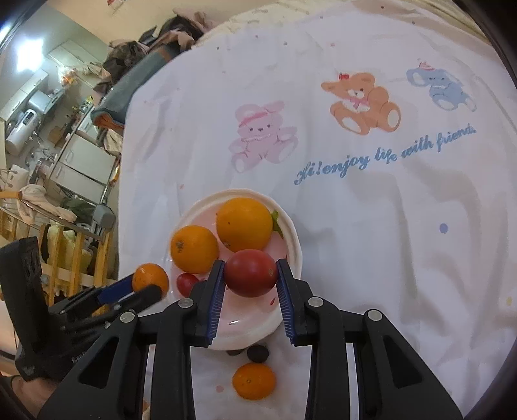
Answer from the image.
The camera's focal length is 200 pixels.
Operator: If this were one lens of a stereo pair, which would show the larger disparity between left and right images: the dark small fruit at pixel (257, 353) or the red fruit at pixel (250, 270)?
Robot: the red fruit
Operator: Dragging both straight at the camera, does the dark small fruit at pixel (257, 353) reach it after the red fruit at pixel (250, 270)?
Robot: yes
